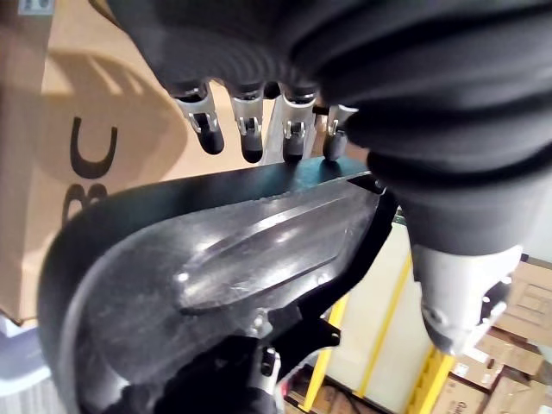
what is distance of the point at 129,372 to the camera
Options: 6.8 in | 10.6 in
6.8 in
I'm trying to figure out how much farther back the point at 122,395 is than the point at 537,189. Any idea?
Options: 12.9 in | 4.5 in | 6.4 in | 9.1 in
4.5 in
Guess how far the point at 320,273 is from the lens.
Options: 6.3 in | 11.6 in | 38.5 in | 21.1 in
11.6 in
